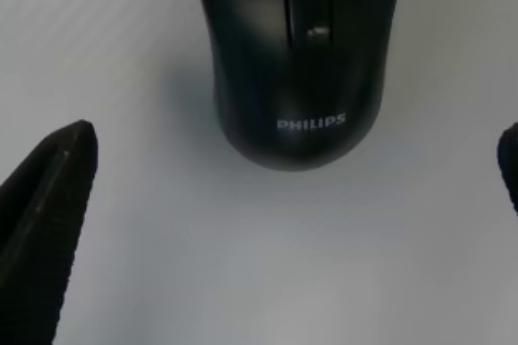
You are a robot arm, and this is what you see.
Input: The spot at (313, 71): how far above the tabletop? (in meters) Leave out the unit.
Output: 0.036
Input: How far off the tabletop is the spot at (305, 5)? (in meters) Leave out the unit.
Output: 0.034
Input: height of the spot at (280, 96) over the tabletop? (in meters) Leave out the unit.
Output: 0.035
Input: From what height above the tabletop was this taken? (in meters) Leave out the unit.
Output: 0.170
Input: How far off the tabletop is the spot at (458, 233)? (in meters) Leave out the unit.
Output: 0.000
